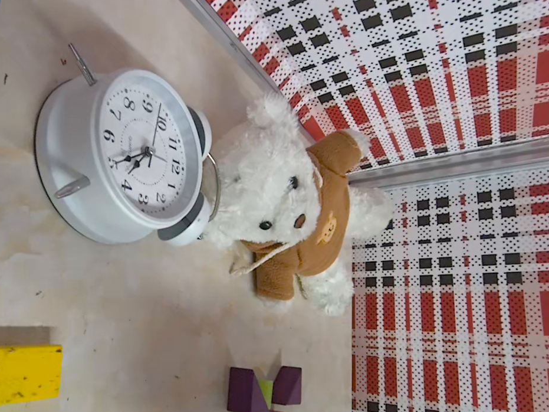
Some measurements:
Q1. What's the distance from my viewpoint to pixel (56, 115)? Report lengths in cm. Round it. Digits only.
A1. 24

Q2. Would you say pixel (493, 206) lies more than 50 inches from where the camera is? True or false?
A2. False.

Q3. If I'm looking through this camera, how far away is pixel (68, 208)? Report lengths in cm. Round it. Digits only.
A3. 24

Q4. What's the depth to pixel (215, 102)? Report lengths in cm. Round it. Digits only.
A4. 44

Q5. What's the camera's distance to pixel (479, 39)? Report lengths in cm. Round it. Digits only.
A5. 55

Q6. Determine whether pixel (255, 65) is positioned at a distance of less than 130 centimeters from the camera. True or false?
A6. True.

